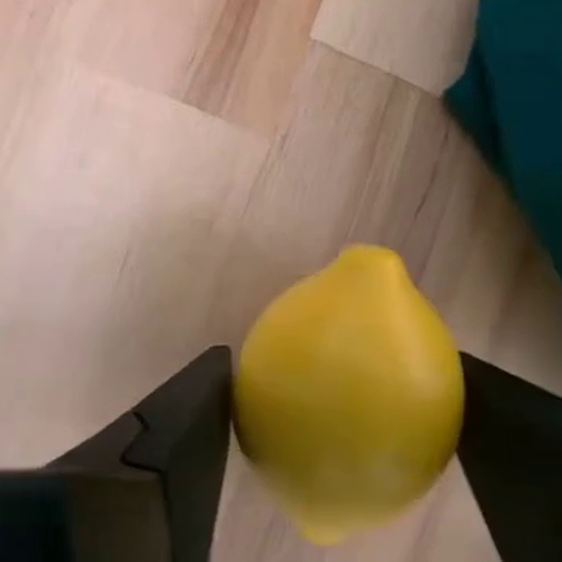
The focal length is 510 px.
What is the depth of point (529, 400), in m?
0.081
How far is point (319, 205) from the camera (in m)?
0.120
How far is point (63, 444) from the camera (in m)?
0.111
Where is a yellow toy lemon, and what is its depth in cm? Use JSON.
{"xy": [348, 392], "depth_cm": 8.6}
